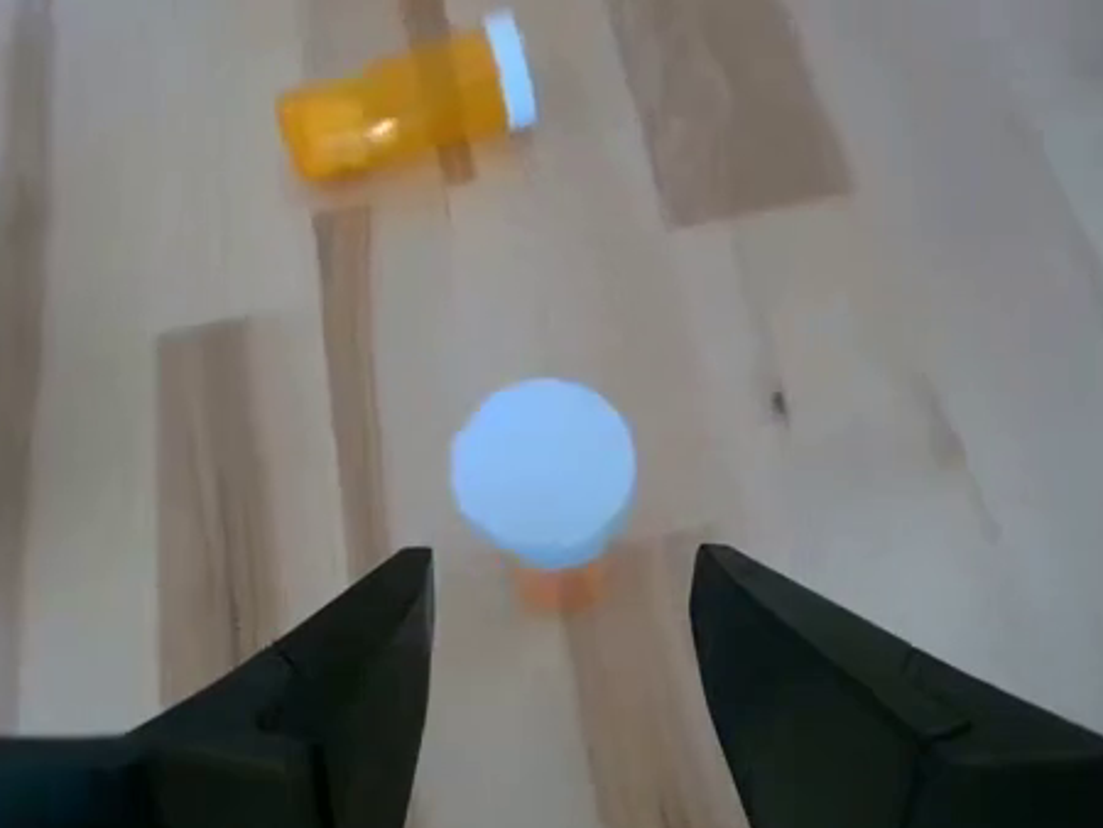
Q1. how wide the orange medicine bottle is? Reply in plain English.
A1. The estimated width of the orange medicine bottle is 25 mm.

Q2. Find the true width of the white cap @ (x=542, y=466). Reply in plain English.
A2. Side to side, the width of the white cap @ (x=542, y=466) is about 26 mm.

Q3. Work out whether the orange medicine bottle or the white cap @ (x=542, y=466) is the more distant one. Reply in plain English.
A3. Between the orange medicine bottle and the white cap @ (x=542, y=466), the one lying at greater depth is the orange medicine bottle.

Q4. Longest visible extent of the orange medicine bottle? Reply in plain English.
A4. The estimated length of the orange medicine bottle is 63 mm.

Q5. what's the real distance the white cap @ (x=542, y=466) to the orange medicine bottle @ (x=439, y=96)
Reply in plain English.
A5. The vector from the white cap @ (x=542, y=466) to the orange medicine bottle @ (x=439, y=96) has a length of 129 mm.

